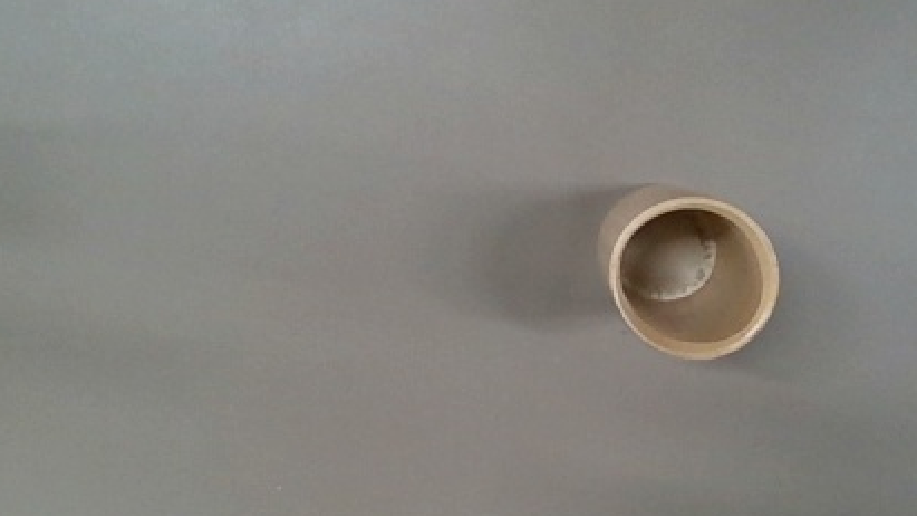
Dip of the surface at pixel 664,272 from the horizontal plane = 3°
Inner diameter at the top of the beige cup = 7.5 centimetres
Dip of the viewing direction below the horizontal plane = 80°
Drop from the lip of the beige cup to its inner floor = 11.8 centimetres
